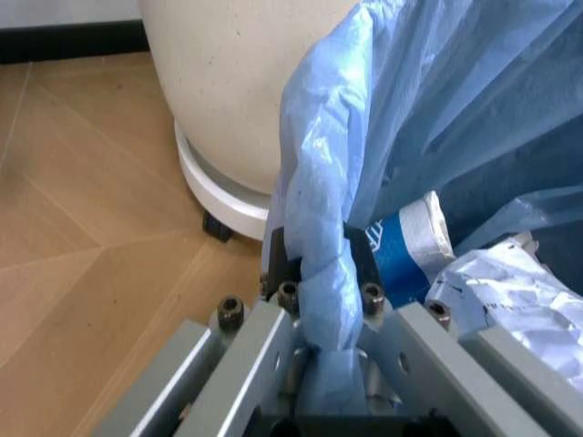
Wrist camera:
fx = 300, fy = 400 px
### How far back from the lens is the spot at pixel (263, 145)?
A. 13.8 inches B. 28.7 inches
A

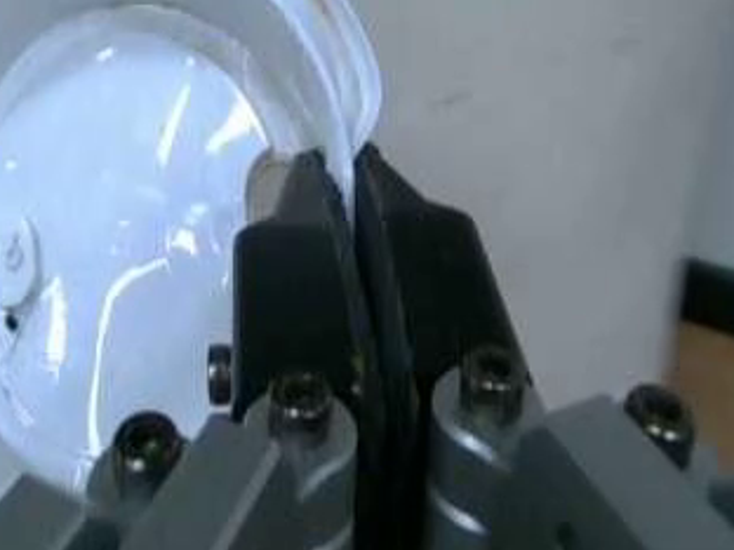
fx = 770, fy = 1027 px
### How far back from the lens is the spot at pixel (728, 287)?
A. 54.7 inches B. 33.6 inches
B

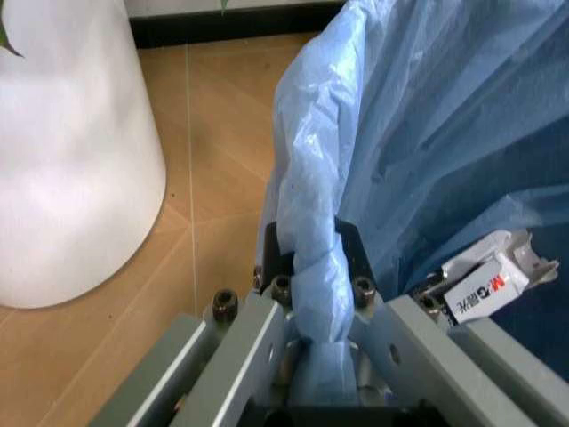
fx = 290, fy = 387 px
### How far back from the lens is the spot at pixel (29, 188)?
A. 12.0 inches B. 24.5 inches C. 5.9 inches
A

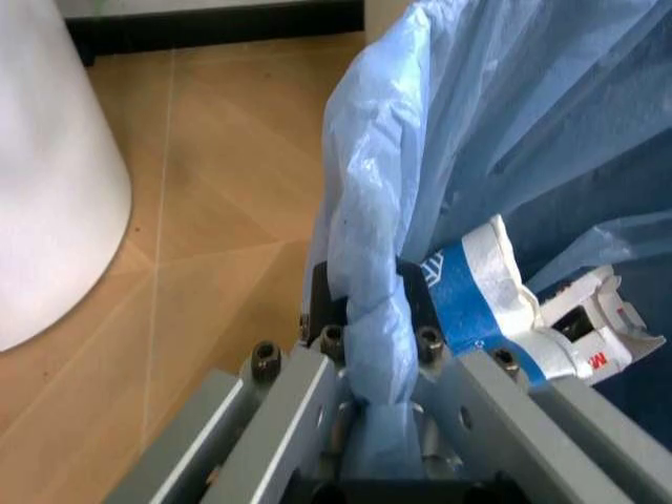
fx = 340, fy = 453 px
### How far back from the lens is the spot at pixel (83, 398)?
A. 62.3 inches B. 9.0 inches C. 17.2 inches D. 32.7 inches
C

